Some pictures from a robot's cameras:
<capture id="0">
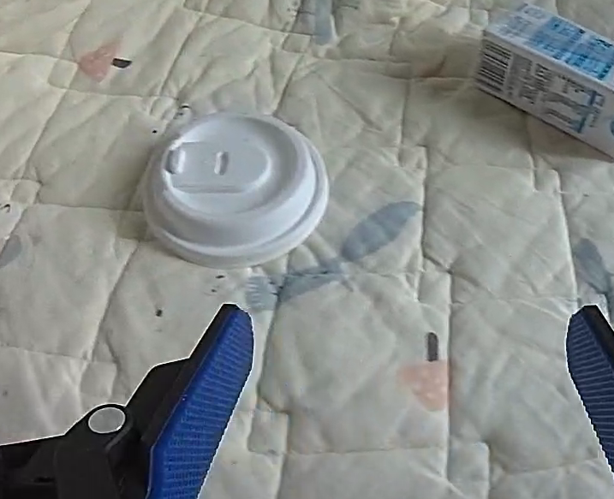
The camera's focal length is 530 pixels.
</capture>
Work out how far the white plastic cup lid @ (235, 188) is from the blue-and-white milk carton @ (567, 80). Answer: About 19.0 cm, straight-line.
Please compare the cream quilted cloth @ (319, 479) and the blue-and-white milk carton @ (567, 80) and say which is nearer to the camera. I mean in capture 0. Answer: It looks like the cream quilted cloth is nearer.
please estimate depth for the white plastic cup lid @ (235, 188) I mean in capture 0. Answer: It's about 24.7 cm away.
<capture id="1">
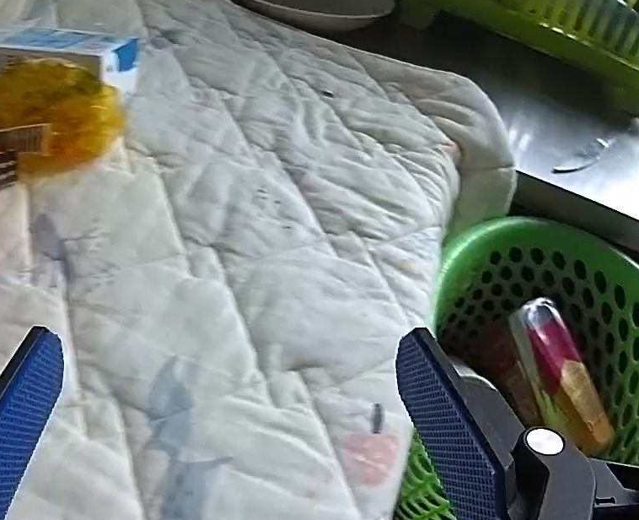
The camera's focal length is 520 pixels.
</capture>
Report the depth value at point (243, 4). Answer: Its depth is about 44.4 cm.
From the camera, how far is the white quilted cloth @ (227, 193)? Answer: Its depth is about 28.5 cm.
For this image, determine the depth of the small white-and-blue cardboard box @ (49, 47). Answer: The camera is 26.1 cm from the small white-and-blue cardboard box @ (49, 47).
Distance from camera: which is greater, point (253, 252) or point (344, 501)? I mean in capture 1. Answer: Point (253, 252) is deeper.
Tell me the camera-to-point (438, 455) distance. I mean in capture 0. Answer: Roughly 19.0 cm from the viewpoint.
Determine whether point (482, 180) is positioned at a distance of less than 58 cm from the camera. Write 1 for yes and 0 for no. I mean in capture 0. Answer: 1
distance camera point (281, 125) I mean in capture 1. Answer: The depth is 33.9 cm.
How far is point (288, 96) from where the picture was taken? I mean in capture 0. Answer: 30.5 cm, roughly.
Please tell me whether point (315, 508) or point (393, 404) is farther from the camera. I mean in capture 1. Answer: Farther: point (393, 404)
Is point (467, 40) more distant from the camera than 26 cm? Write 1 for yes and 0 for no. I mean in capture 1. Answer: 1
